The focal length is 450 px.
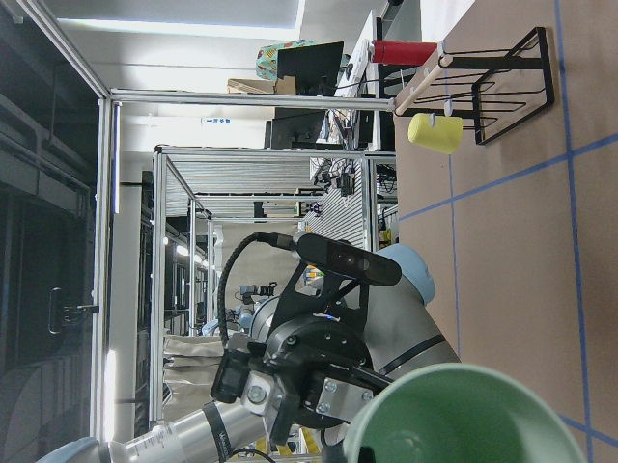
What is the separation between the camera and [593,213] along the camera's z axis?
619 millimetres

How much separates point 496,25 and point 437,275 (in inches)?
23.16

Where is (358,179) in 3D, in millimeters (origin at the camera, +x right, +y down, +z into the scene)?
(236, -239, 2124)

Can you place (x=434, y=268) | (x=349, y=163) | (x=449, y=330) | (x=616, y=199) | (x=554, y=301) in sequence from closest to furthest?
1. (x=616, y=199)
2. (x=554, y=301)
3. (x=449, y=330)
4. (x=434, y=268)
5. (x=349, y=163)

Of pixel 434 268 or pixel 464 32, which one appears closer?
pixel 464 32

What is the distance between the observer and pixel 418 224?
1.281 metres

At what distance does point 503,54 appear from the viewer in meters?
0.841

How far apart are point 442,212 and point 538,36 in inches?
18.97

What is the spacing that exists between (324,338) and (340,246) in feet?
0.231

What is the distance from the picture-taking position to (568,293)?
671 mm

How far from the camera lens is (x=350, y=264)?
1.130ft

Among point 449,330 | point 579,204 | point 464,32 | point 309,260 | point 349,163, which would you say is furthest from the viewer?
point 349,163

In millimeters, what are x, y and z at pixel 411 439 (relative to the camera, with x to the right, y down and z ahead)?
(53, 108, 230)

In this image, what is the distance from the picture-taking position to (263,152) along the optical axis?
7.372 feet

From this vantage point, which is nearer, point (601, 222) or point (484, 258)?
point (601, 222)

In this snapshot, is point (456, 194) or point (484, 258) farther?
point (456, 194)

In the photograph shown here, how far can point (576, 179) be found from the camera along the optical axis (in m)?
0.649

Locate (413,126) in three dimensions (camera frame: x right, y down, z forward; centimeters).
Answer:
(20.1, -19.8, 85.6)

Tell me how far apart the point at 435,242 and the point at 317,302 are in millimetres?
869

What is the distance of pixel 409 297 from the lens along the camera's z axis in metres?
0.435

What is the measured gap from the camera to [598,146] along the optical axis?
60.9cm

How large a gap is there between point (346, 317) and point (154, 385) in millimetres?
1638

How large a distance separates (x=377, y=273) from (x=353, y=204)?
187.5 centimetres
